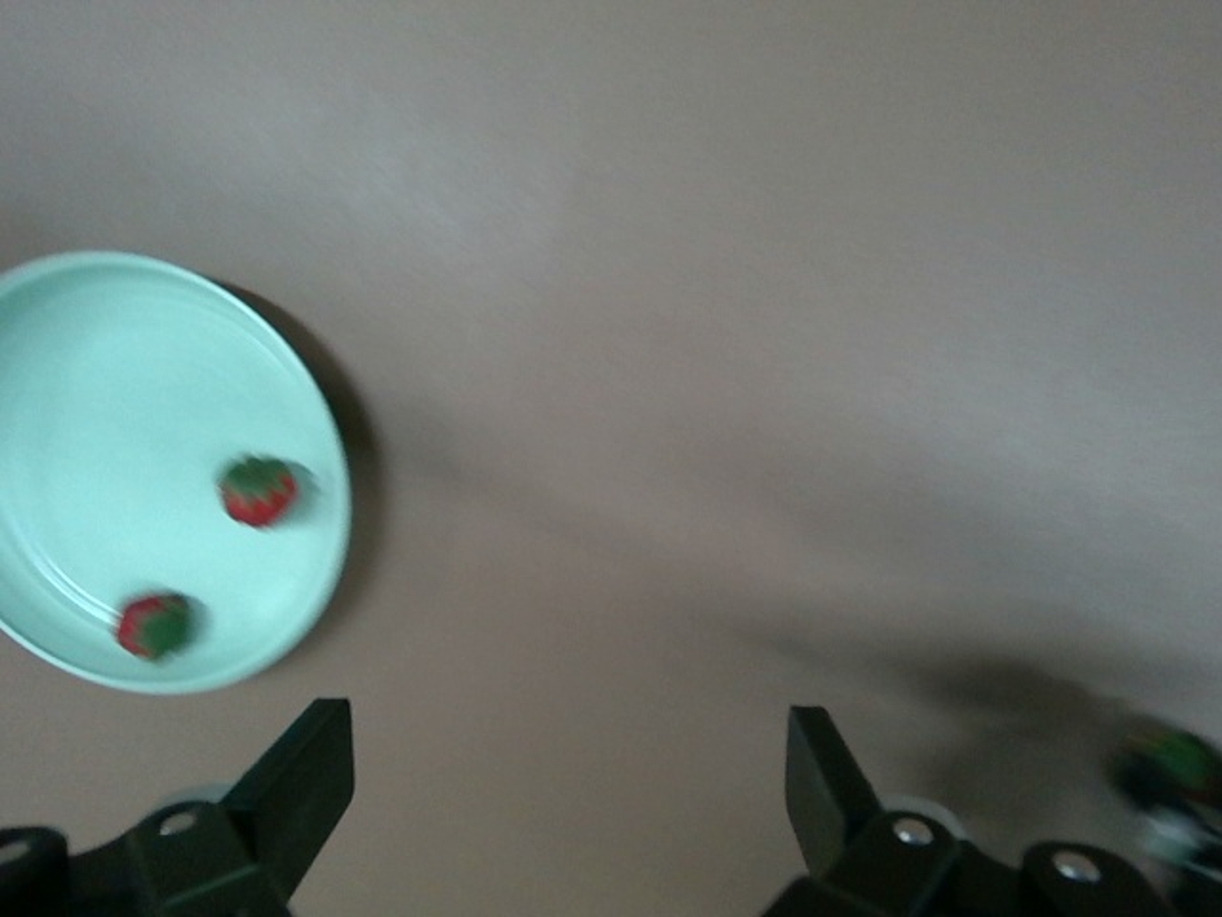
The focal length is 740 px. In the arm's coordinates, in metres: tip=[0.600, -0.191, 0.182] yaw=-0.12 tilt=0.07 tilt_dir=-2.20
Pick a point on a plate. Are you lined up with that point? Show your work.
Plate: at (142, 377)
Going straight down, the gripper lands at: (608, 540)
Gap right in the image ≈ -0.215 m
Gap up in the image ≈ 0.081 m
Image right, in the arm's axes = (cos(yaw), sin(yaw)) = (cos(-0.12), sin(-0.12)) = (0.993, -0.120)
Image up, in the arm's axes = (-sin(yaw), cos(yaw)) = (0.120, 0.993)
Move = gap right × image right + gap up × image up = -0.215 × (0.993, -0.120) + 0.081 × (0.120, 0.993) = (-0.204, 0.106) m
Goal = tip + move = (0.600, -0.191) + (-0.204, 0.106) = (0.396, -0.085) m
Distance to move = √((-0.204)² + 0.106²) = 0.230 m
Lined up (within 0.02 m)? 0.230 ≥ 0.02, so no
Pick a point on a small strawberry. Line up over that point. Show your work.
Small strawberry: at (256, 486)
Going straight down, the gripper lands at: (608, 540)
Gap right in the image ≈ -0.151 m
Gap up in the image ≈ 0.033 m
Image right, in the arm's axes = (cos(yaw), sin(yaw)) = (cos(-0.12), sin(-0.12)) = (0.993, -0.120)
Image up, in the arm's axes = (-sin(yaw), cos(yaw)) = (0.120, 0.993)
Move = gap right × image right + gap up × image up = -0.151 × (0.993, -0.120) + 0.033 × (0.120, 0.993) = (-0.146, 0.051) m
Goal = tip + move = (0.600, -0.191) + (-0.146, 0.051) = (0.454, -0.140) m
Distance to move = √((-0.146)² + 0.051²) = 0.155 m
Lined up before moving (within 0.02 m)? 0.155 ≥ 0.02, so no
